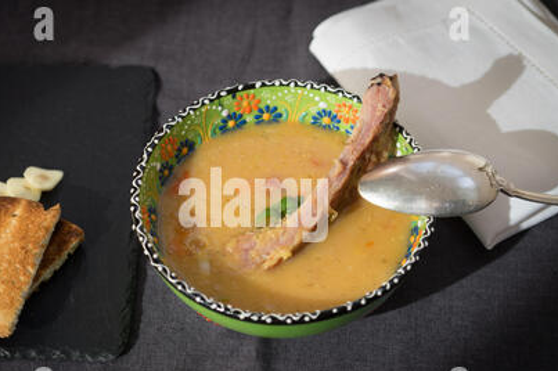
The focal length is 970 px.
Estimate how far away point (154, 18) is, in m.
0.704
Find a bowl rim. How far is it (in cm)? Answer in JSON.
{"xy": [227, 306], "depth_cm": 47.8}
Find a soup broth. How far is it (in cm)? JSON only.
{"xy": [313, 265], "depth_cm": 52.4}
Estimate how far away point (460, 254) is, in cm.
57.0
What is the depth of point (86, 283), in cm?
55.5
